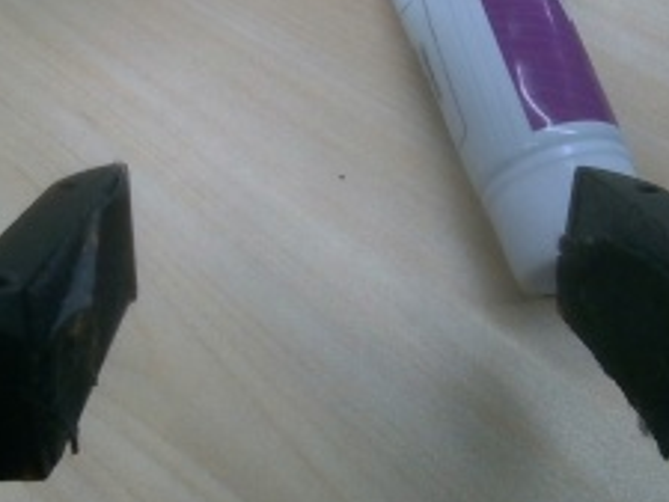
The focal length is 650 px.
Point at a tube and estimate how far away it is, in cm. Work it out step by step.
Location: (486, 25)
Edge pixels: (419, 61), (560, 0)
Apparent size = √((560 - 419)² + (61 - 0)²) = 154 px
Actual size ≈ 3.1 cm
Depth = focal length · actual size / apparent size = 650 · 3.1 / 154 = 13.1 cm
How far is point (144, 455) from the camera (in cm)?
12.1
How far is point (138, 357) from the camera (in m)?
0.131
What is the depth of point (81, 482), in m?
0.120
